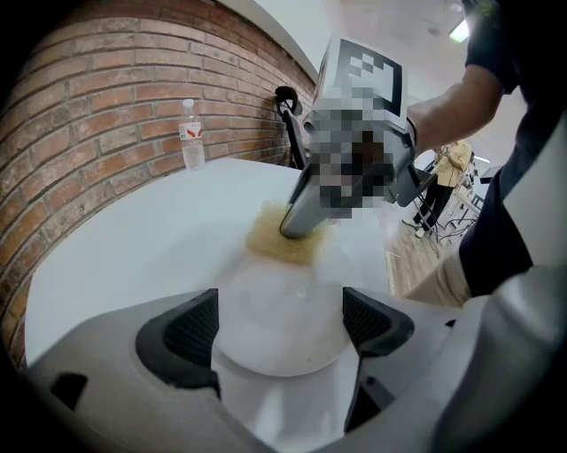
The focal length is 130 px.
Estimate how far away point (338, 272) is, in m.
0.137
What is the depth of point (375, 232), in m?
0.200
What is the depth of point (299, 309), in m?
0.104
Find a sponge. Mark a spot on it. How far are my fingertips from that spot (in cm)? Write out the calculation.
Where the fingertips would meet: pixel (292, 287), depth: about 11.0 cm
Sponge: pixel (264, 240), depth: about 15.0 cm
Ahead = object depth - fingertip depth = 15.0 - 11.0 = 4.0 cm
Right of the fingertips: about -2.9 cm
Down from the fingertips: about -3.7 cm
Distance = sqrt(ahead^2 + right^2 + down^2) = sqrt(4.0^2 + (-2.9)^2 + (-3.7)^2) = 6.2 cm
